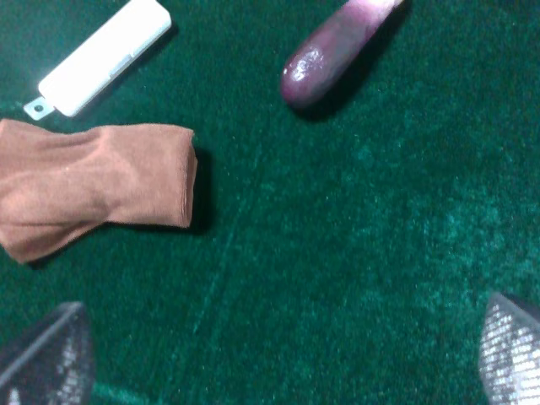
Question: lateral offset of the brown cloth located at 68,183 from the gripper fingers?
Answer: 6.2 in left

Question: Would the hand remain short of the brown cloth located at 68,183 following a 7 in forward move along its axis? True or false?
Answer: true

